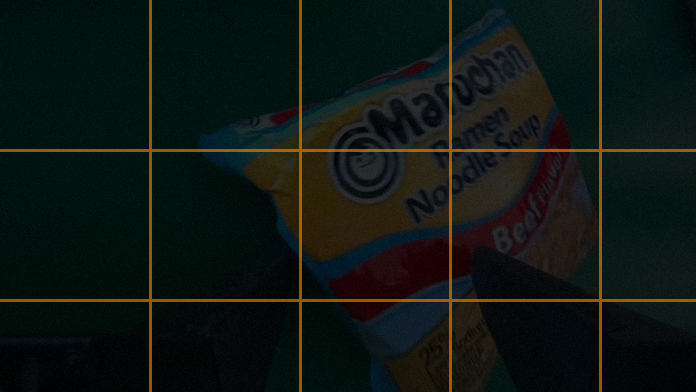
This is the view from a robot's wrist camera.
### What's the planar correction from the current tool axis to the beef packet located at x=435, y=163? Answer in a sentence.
The horizontal and vertical correction to target the beef packet located at x=435, y=163 is 1.6 centimeters right and 2.9 centimeters up.

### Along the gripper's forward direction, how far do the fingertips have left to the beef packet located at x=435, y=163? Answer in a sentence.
Along where the gripper points, the separation between its tips and the beef packet located at x=435, y=163 is 0.9 centimeters.

